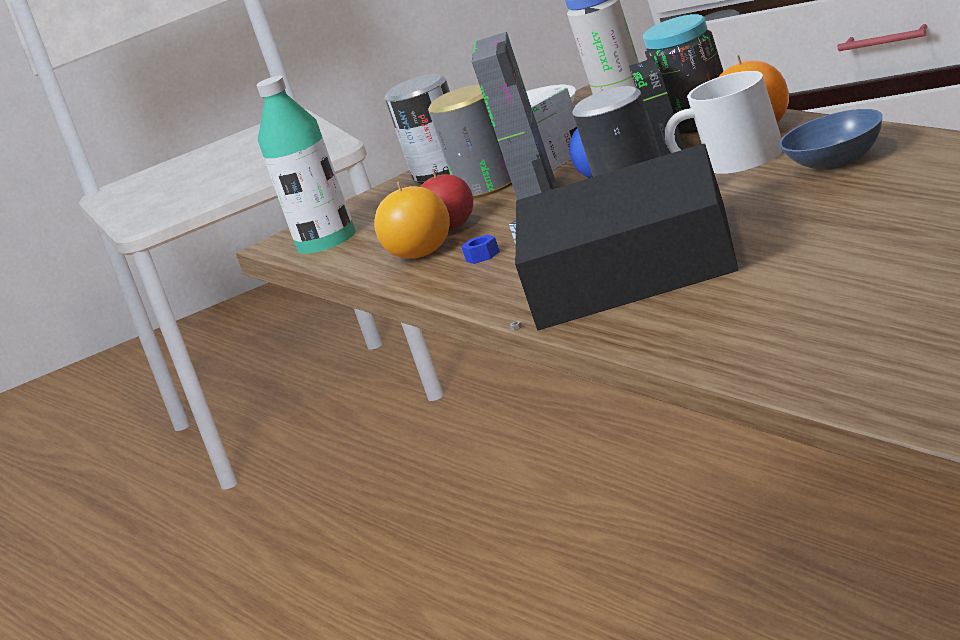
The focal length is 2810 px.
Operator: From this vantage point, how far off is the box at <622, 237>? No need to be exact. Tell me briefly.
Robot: From the viewpoint of this photo, the box at <622, 237> is 9 feet away.
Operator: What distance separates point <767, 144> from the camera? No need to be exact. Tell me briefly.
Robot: The range from the camera to point <767, 144> is 10 feet.
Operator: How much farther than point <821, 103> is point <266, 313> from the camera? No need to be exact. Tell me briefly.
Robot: The range offset of point <266, 313> beyond point <821, 103> is 4 feet.
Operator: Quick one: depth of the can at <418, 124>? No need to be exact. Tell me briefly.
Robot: In camera coordinates, the can at <418, 124> has a depth of 11 feet.
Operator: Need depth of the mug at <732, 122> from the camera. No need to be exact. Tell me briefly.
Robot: The estimated depth of the mug at <732, 122> from the camera is 9 feet.
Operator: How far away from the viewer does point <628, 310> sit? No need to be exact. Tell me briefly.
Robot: The estimated depth of point <628, 310> from the camera is 9 feet.
